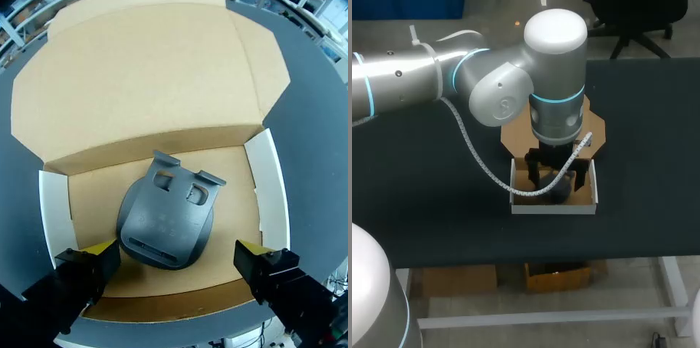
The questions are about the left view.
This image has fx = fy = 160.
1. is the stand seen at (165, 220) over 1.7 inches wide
yes
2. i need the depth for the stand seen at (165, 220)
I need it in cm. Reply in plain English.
From the lens, the stand seen at (165, 220) is about 13.3 centimeters away.
